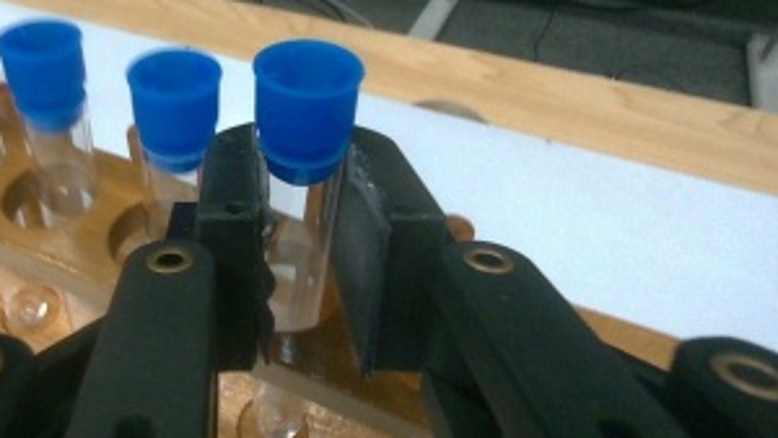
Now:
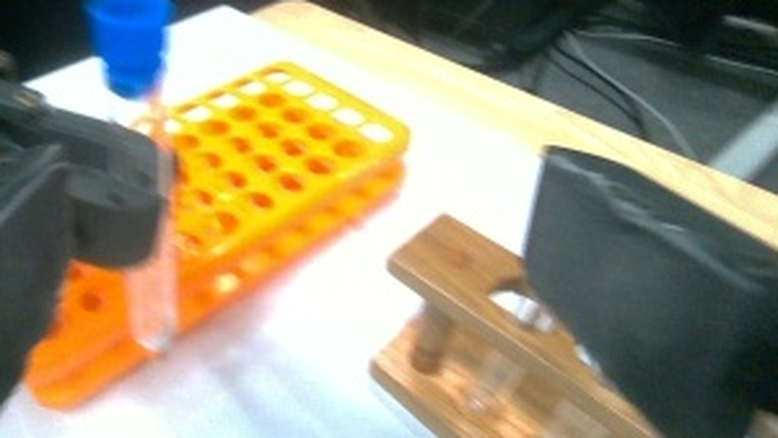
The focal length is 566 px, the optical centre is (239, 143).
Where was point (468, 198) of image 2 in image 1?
hidden
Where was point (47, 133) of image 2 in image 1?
out of view
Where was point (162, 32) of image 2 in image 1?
moved
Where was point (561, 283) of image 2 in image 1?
on the gripper
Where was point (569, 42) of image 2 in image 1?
out of view
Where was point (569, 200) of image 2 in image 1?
on the gripper
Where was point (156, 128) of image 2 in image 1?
out of view
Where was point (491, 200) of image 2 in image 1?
hidden
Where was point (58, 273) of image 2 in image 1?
on the gripper
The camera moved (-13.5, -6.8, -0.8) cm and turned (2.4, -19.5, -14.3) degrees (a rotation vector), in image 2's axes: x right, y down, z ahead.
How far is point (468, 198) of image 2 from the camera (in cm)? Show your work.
Match in image 1: hidden, so can't triangulate
Depth by eye ≈ 35.0 cm
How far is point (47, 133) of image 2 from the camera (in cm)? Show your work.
Match in image 1: out of view, so can't triangulate
Depth by eye ≈ 15.3 cm
